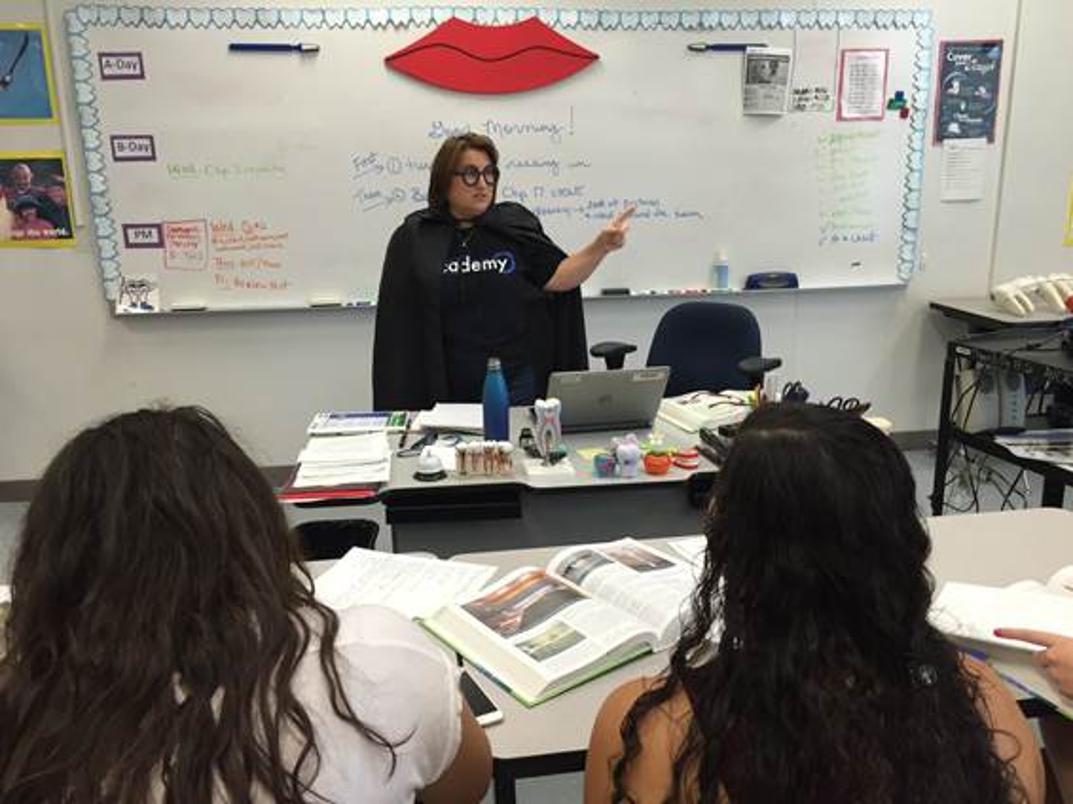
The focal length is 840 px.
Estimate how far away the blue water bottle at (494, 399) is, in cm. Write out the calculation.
Opposite edges: (496, 358), (496, 441)
Physical size ≈ 22.7 cm
Size in the image = 441 − 358 = 83 px
Distance = focal length × physical size / size in the image = 840 × 22.7 / 83 = 229.7 cm
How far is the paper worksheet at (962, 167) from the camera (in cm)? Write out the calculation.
Opposite edges: (964, 139), (964, 202)
Physical size ≈ 30.5 cm
Size in the image = 202 − 139 = 63 px
Distance = focal length × physical size / size in the image = 840 × 30.5 / 63 = 406.7 cm
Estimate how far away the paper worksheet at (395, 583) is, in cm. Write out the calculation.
Opposite edges: (322, 573), (478, 593)
Physical size ≈ 28.9 cm
Size in the image = √((478 − 322)² + (593 − 573)²) = 157 px
Distance = focal length × physical size / size in the image = 840 × 28.9 / 157 = 154.6 cm
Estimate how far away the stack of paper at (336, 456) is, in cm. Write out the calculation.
Opposite edges: (298, 463), (391, 456)
Physical size ≈ 24.6 cm
Size in the image = √((391 − 298)² + (463 − 456)²) = 93 px
Distance = focal length × physical size / size in the image = 840 × 24.6 / 93 = 222.2 cm
